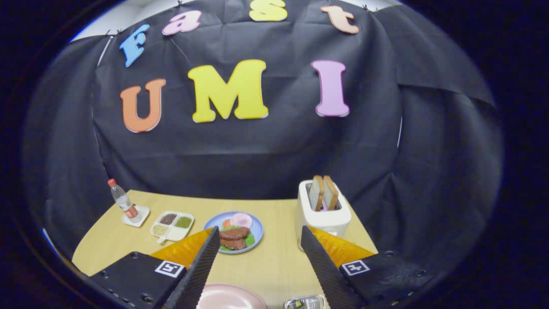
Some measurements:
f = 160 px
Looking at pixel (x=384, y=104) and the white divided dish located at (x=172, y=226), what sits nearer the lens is the white divided dish located at (x=172, y=226).
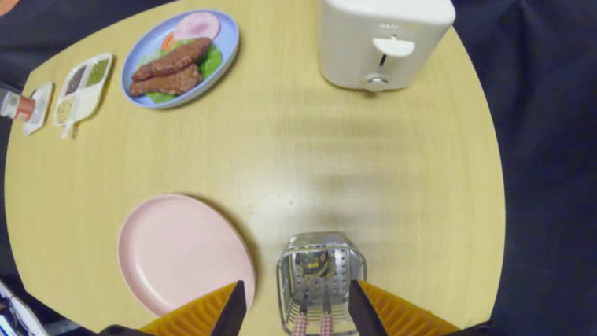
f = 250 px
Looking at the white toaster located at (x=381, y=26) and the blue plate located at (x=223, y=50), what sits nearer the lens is the white toaster.
